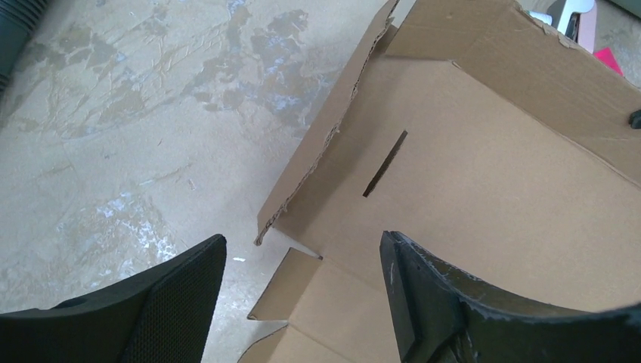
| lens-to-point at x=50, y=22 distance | 27.6 centimetres. |
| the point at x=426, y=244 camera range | 26.4 centimetres. |
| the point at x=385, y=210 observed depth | 26.3 centimetres. |
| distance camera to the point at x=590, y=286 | 26.6 centimetres. |
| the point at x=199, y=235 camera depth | 26.5 centimetres. |
